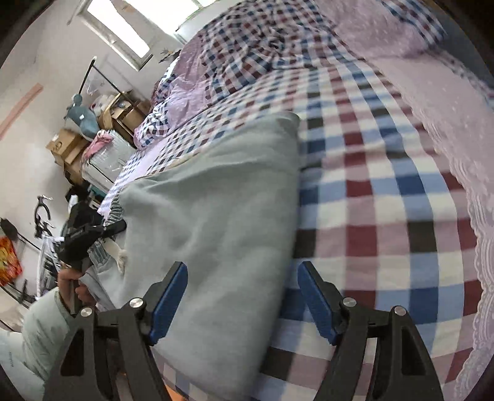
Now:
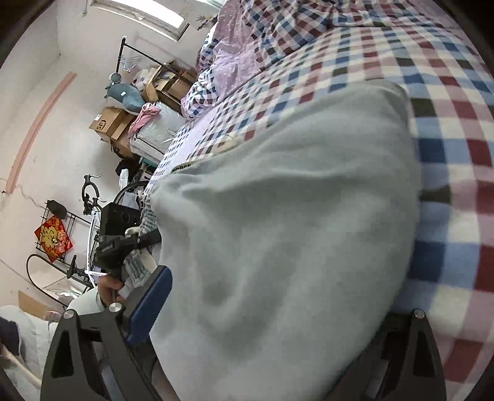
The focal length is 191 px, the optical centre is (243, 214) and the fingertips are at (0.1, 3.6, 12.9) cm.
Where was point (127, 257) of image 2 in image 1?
[91, 246]
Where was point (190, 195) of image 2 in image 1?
[154, 190]
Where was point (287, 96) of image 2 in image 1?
[225, 126]
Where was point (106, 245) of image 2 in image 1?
[76, 231]
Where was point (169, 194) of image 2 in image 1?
[137, 189]
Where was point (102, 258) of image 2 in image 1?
[69, 247]
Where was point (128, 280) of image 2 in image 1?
[89, 269]
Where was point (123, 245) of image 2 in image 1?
[92, 230]
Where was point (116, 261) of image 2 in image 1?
[78, 254]
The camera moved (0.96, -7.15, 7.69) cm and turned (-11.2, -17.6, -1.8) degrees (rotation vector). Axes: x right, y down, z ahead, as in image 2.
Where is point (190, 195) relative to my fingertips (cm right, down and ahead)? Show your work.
Match in image 1: (154, 190)
Lens distortion: small
Without the rotation = (154, 190) rotated by (11.2, 17.6, 1.8) degrees = (217, 152)
Disparity in y = 152 − 195 = -43 px
Pixels from centre = 152 − 214 = -62 px
Depth = (focal length × move down − pixels from centre × move ahead) / disparity = (191 × (-7.15) − (-62) × 7.69) / (-43) = (-1365.65 − (-476.78)) / (-43) = -888.87 / (-43) = 20.7 cm
Right of the camera = (x − centre x) × depth / focal length = (190 − 243) × 20.7 / 191 = -5.7 cm
Down from the camera = (y − centre y) × depth / focal length = (195 − 214) × 20.7 / 191 = -2.1 cm
Offset = (right, down, depth) − fingertips = (-5.7, -2.1, 20.7) − (0.1, 3.6, 12.9) = (-5.8, -5.7, 7.8) cm
Would closing now pinch that exact spot? no
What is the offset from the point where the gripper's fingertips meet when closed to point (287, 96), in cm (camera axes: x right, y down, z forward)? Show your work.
Match in image 1: (225, 126)
Lens distortion: too large to triangulate
Depth by eye ≈ 25.3 cm
Right of the camera ≈ 6.9 cm
Down from the camera ≈ -18.7 cm
Offset = (right, down, depth) − fingertips = (6.9, -18.7, 25.3) − (0.1, 3.6, 12.9) = (6.8, -22.3, 12.4) cm
Would closing now pinch that exact spot? no
